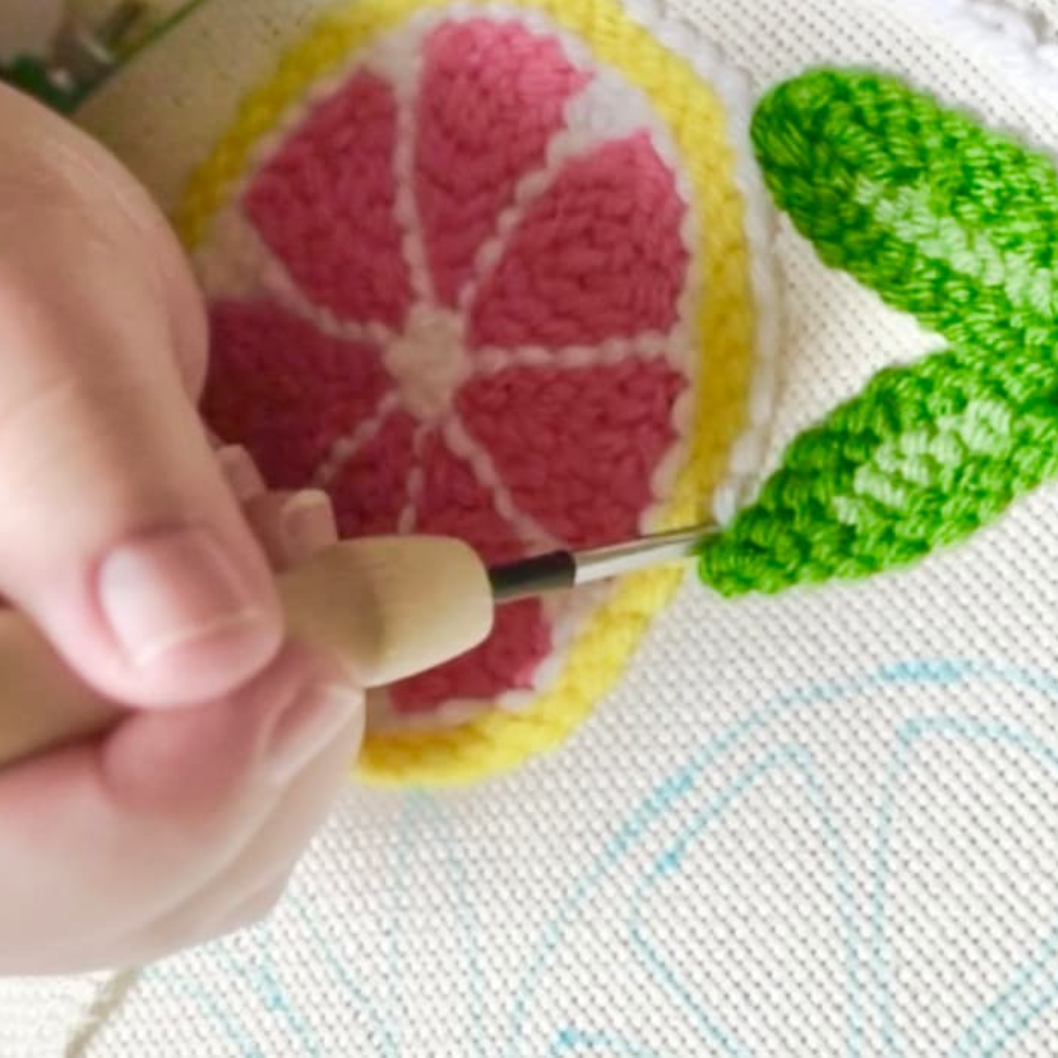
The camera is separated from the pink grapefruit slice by 332 mm.
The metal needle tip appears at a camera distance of 312 mm.
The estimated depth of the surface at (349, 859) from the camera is 339 mm.
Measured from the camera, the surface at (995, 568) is 303 mm away.
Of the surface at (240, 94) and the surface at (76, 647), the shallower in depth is the surface at (76, 647).
